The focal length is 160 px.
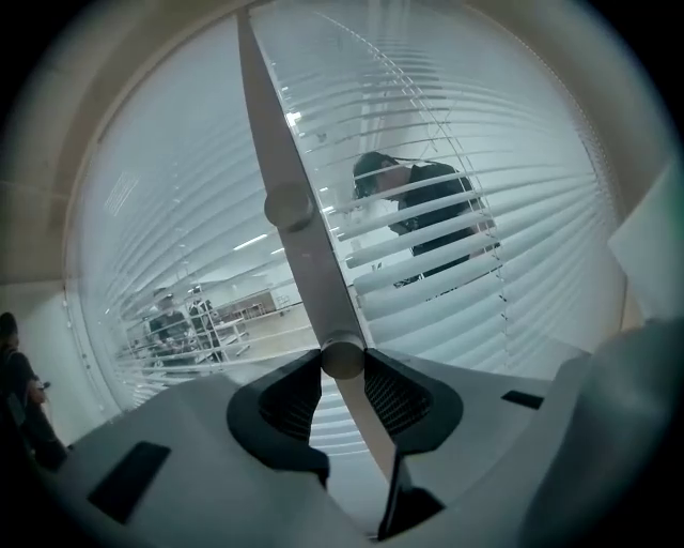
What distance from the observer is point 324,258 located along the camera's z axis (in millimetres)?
104

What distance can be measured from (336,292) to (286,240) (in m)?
0.05

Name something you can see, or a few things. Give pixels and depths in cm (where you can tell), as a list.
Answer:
- small round knob (342, 355): 9.2 cm
- slats (482, 278)
- post (274, 128): 11.0 cm

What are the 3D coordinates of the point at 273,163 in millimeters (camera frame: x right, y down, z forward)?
(-56, -88, 109)

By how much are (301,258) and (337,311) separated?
4.2 centimetres

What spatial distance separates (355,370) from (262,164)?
0.17m

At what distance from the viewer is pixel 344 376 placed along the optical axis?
0.299ft

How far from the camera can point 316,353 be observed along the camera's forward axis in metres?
0.09

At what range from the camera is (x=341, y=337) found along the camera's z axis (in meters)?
0.10

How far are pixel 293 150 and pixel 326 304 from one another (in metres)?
0.13

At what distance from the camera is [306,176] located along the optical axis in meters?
0.12

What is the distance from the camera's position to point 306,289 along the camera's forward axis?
4.09 inches

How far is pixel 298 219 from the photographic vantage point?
9.7cm

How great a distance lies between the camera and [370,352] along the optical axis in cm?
8.9

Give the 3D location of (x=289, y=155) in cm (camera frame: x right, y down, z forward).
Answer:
(-4.3, -9.4, 10.9)
